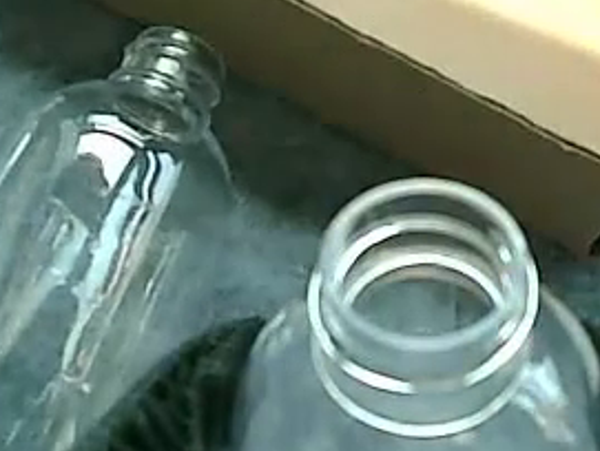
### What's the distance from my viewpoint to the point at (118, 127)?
Roughly 18.2cm.

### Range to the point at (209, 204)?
Roughly 20.3cm.

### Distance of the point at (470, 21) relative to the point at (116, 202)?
Roughly 8.9cm.

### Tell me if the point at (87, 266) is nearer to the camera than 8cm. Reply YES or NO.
NO.

